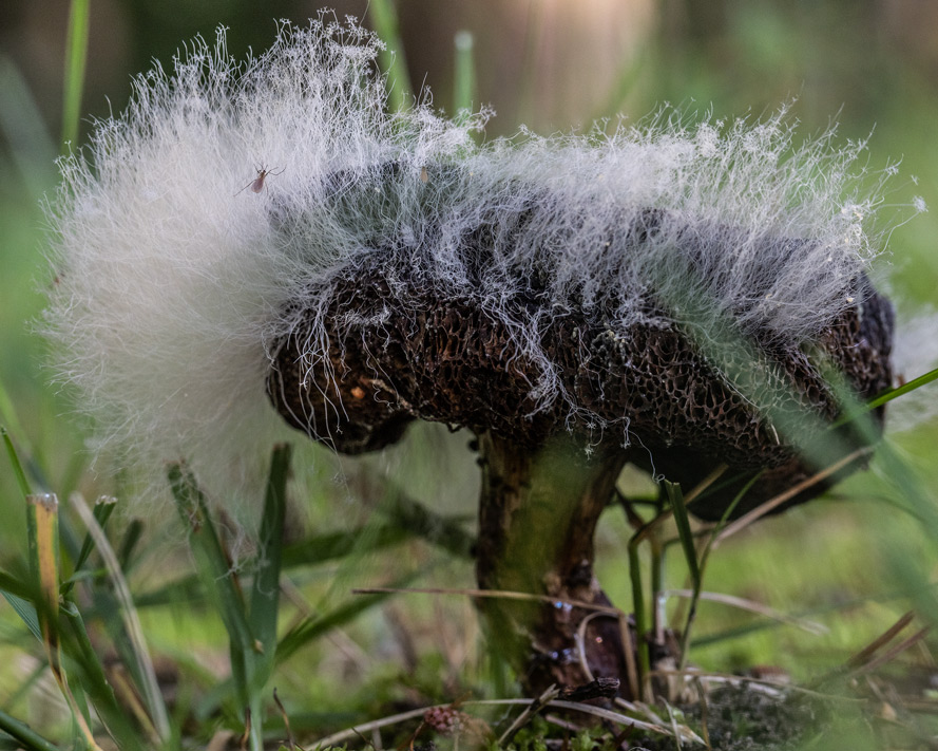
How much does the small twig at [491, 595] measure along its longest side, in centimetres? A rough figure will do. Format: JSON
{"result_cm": 3}
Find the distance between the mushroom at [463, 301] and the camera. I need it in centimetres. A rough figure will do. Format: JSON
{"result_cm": 10}
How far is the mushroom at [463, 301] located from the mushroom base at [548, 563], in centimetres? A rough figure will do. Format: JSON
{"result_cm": 4}
